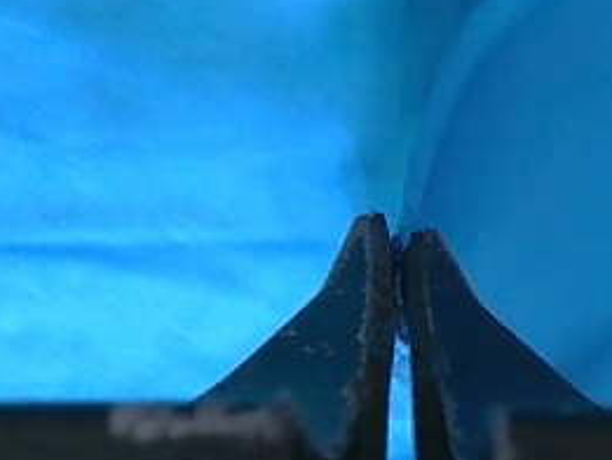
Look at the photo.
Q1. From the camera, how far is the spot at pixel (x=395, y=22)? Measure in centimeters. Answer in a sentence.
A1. The scene depth at the spot at pixel (x=395, y=22) is 15.4 centimetres.

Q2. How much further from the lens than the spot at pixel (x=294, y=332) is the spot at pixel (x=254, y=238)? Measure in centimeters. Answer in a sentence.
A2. Relative to the camera, the spot at pixel (x=254, y=238) is deeper than the spot at pixel (x=294, y=332) by 7.9 centimetres.

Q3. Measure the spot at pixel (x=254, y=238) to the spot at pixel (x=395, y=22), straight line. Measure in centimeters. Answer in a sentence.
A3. The real-world distance between the spot at pixel (x=254, y=238) and the spot at pixel (x=395, y=22) is approximately 5.2 centimetres.

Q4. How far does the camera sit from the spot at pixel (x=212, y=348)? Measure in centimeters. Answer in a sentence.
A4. From the viewpoint of this photo, the spot at pixel (x=212, y=348) is 19.9 centimetres away.

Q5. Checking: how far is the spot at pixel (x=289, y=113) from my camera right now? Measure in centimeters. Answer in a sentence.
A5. The distance from the camera to the spot at pixel (x=289, y=113) is 16.5 centimetres.

